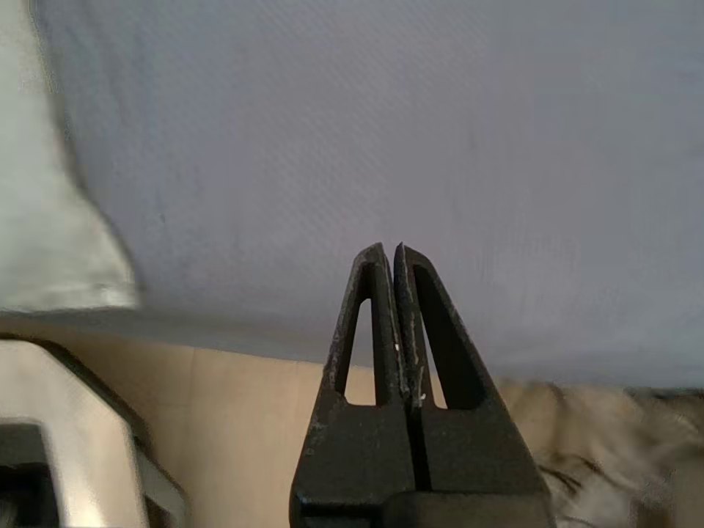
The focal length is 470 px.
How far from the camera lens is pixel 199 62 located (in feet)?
1.030

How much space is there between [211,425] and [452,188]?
0.620m

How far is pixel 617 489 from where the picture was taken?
0.951 metres

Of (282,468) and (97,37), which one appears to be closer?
(97,37)

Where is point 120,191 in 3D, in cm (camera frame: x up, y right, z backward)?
(4.6, -14.9, -29.9)

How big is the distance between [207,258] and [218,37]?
0.496 feet

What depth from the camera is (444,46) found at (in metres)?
0.353

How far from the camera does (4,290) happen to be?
292 mm

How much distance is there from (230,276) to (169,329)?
0.075 metres

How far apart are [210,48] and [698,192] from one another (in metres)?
0.405

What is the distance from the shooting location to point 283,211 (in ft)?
1.048

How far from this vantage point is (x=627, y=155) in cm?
38.1

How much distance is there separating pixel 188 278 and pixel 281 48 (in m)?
0.171

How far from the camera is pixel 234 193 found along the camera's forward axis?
1.028ft

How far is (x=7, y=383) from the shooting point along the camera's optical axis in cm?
64.0

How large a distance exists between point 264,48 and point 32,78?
0.480 ft

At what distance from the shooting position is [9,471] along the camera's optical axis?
59.2cm

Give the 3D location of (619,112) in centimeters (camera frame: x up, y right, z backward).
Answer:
(12.3, 21.7, -38.2)

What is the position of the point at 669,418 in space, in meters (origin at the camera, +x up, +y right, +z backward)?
(-0.324, 0.664, -0.979)

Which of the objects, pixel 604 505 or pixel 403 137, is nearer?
pixel 403 137

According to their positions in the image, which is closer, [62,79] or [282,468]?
[62,79]
